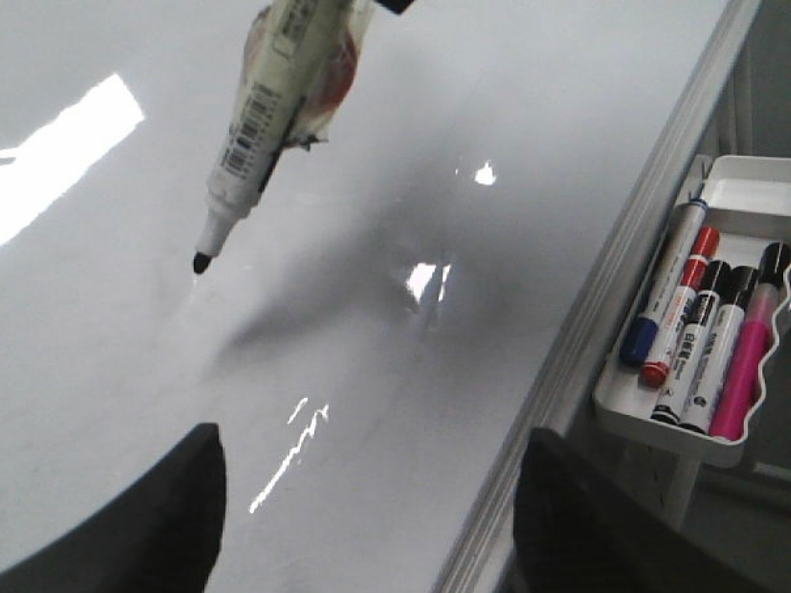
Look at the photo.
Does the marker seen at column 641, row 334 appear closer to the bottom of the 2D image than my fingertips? No.
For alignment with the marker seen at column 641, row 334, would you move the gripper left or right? Pretty sure it's right.
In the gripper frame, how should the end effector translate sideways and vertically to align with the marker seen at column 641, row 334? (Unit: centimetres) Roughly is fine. Go 18 centimetres to the right and 11 centimetres down.
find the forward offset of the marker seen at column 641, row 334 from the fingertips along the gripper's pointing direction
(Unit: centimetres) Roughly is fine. 30 centimetres.
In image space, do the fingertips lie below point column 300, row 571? No.
